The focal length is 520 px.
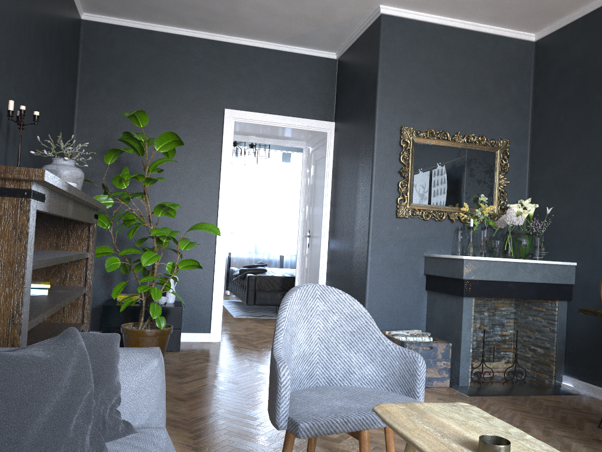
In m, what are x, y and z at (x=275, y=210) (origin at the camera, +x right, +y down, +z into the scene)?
(-0.48, -0.45, 9.86)

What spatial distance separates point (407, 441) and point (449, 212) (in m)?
3.49

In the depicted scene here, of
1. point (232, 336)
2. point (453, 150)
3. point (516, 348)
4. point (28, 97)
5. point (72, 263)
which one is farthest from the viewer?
point (232, 336)

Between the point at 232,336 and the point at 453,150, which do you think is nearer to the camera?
the point at 453,150

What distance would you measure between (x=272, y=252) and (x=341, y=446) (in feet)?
24.3

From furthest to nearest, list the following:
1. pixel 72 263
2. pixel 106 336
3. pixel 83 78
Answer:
pixel 83 78 > pixel 72 263 > pixel 106 336

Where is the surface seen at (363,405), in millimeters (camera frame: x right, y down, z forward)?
(221, 608, 1857)

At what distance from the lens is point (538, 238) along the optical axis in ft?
13.9

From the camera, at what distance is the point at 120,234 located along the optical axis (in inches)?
192

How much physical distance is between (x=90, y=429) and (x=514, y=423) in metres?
2.63

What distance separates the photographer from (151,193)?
496 centimetres

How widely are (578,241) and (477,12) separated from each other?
2.04 m

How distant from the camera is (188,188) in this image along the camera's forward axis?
504 cm

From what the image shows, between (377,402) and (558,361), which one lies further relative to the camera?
(558,361)

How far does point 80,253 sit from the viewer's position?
3134 mm

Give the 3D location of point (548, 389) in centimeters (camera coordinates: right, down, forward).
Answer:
(187, 117, 394)

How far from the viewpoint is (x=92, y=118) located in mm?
4830

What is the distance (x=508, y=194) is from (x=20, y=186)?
4.01m

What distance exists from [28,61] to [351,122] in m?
2.74

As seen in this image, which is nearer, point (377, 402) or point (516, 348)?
point (377, 402)

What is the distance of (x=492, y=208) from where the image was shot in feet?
14.6

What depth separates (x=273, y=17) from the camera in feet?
15.3

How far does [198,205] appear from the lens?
5.07 m
